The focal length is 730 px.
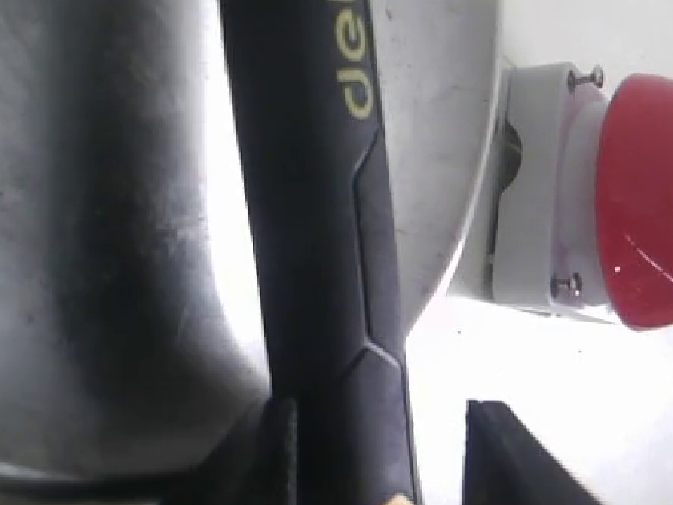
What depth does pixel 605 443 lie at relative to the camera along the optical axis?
1.225 ft

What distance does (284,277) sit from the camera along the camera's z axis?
0.398 feet

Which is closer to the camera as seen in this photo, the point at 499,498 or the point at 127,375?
the point at 499,498

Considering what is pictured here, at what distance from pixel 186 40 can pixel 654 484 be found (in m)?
0.44

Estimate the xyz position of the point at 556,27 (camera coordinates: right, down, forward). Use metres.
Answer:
(0.087, -0.089, 0.287)

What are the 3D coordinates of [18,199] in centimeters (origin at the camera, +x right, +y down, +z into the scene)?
(-4.8, -0.8, 11.5)

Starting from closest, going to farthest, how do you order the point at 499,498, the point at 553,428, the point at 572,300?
1. the point at 499,498
2. the point at 572,300
3. the point at 553,428

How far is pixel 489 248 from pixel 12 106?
6.70 inches

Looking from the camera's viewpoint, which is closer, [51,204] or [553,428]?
[51,204]

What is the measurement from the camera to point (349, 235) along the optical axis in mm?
121

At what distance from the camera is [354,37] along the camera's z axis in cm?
11.9

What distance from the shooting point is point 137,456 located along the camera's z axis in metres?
0.12

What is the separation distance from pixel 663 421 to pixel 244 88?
44.7cm

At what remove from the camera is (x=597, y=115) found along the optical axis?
234 millimetres

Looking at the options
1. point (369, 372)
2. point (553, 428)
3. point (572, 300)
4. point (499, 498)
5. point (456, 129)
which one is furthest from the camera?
point (553, 428)

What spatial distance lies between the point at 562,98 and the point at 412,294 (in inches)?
3.99

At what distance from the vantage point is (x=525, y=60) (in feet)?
0.87

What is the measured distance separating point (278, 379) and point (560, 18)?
0.732 ft

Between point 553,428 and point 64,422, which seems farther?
point 553,428

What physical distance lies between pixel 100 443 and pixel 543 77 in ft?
0.63

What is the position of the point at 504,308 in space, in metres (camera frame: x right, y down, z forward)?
(0.061, 0.020, 0.264)

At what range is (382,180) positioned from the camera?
0.13m

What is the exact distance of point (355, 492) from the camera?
0.418ft
